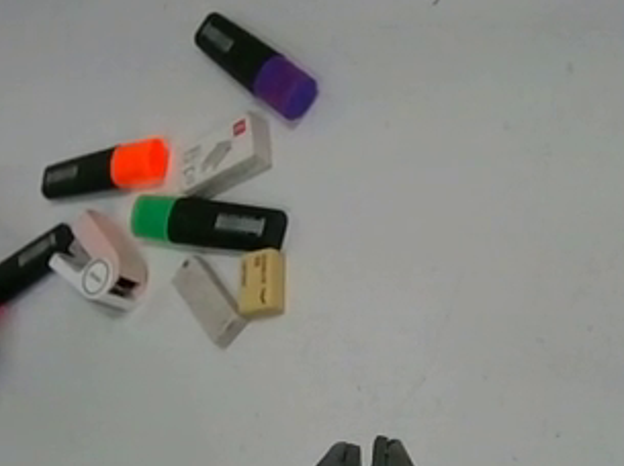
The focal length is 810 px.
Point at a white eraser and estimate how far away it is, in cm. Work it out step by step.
Pixel: (232, 154)
Edges: (179, 180), (268, 135)
Size in pixels = √((268 − 179)² + (180 − 135)²) = 100 px
True size ≈ 5.8 cm
Distance = focal length × true size ÷ size in pixels = 810 × 5.8 ÷ 100 = 47.0 cm
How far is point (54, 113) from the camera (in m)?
0.557
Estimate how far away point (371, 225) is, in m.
0.405
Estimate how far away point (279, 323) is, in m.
0.422
